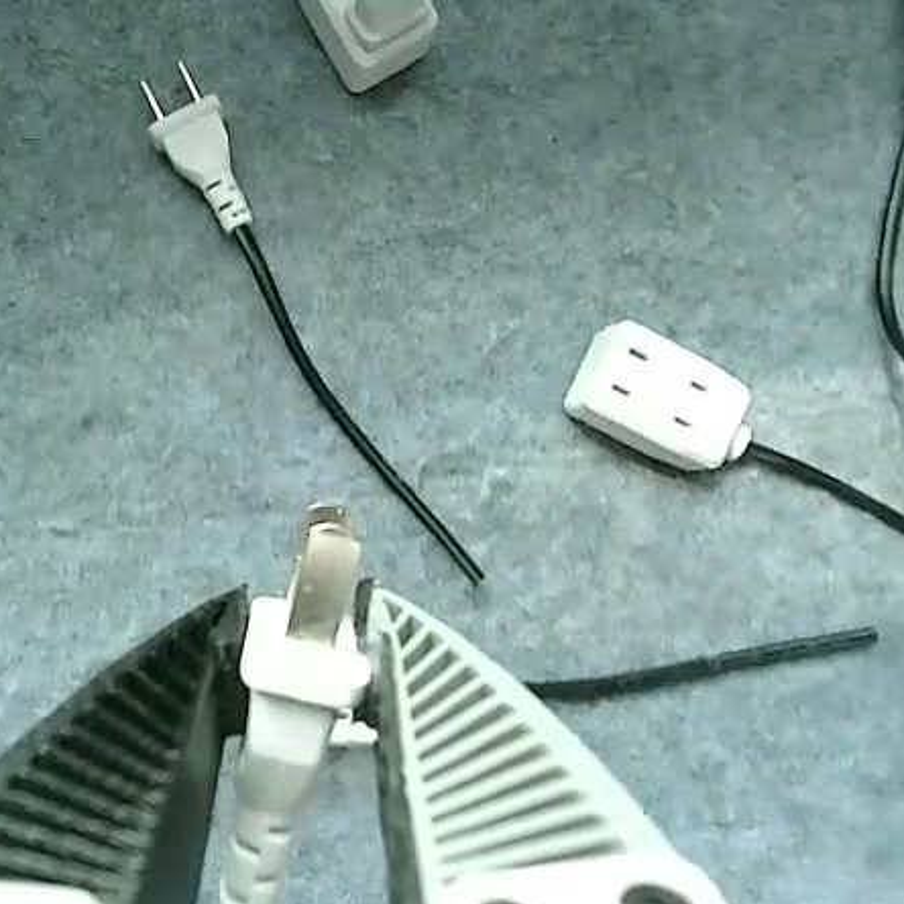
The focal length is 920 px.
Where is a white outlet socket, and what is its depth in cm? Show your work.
Position in the image: (656, 396)
Opposite edges: (583, 360), (747, 442)
Size in pixels = √((747 − 583)² + (442 − 360)²) = 183 px
Actual size ≈ 5.3 cm
Depth = focal length × actual size / size in pixels = 920 × 5.3 / 183 = 26.6 cm
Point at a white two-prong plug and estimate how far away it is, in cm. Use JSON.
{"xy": [284, 715], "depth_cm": 11.5}
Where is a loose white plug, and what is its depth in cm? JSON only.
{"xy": [192, 141], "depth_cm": 27.0}
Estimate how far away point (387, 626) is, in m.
0.120
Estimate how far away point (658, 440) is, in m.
0.268
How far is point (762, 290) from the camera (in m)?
0.288
